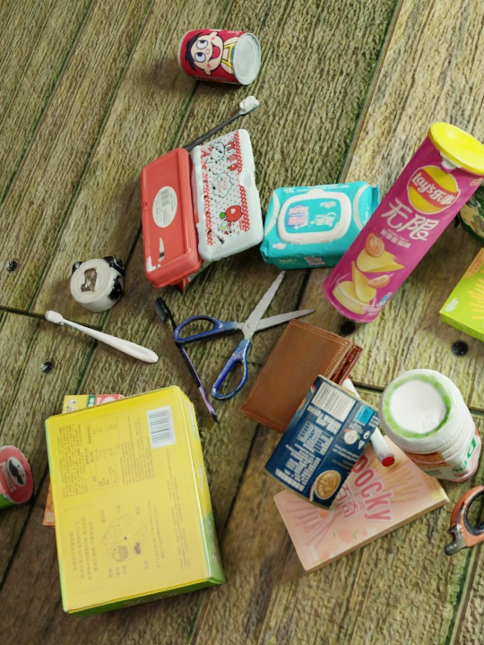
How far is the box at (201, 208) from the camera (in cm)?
100.6
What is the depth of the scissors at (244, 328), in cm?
94.6
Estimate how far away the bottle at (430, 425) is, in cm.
72.6
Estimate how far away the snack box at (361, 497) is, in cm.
82.1
